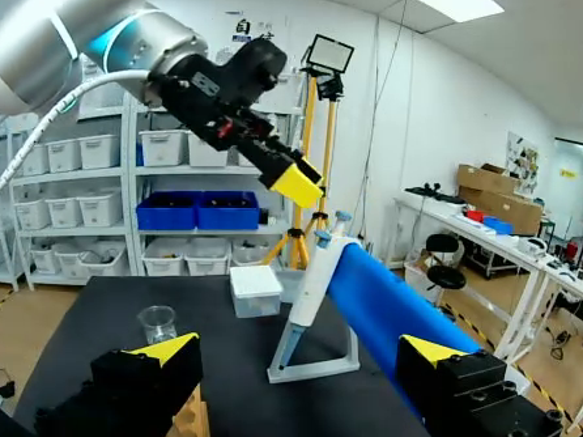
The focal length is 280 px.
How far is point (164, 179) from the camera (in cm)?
209.0
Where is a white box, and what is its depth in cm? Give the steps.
Position in the image: (256, 288)
Edges: (232, 293), (282, 288)
Apparent size = √((282 - 232)² + (293 - 288)²) = 50 px
Actual size ≈ 10.8 cm
Depth = focal length · actual size / apparent size = 280 · 10.8 / 50 = 60.5 cm
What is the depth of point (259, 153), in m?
0.211
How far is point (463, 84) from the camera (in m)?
2.525
